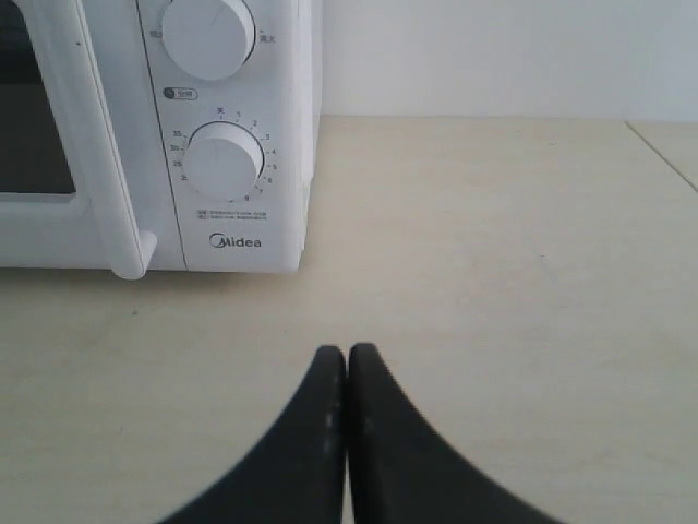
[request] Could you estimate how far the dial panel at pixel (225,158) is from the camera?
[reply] 12.5 inches
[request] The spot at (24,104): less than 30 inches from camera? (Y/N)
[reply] Y
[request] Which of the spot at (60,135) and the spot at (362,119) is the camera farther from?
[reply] The spot at (362,119)
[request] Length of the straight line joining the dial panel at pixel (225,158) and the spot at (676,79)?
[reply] 23.0 inches
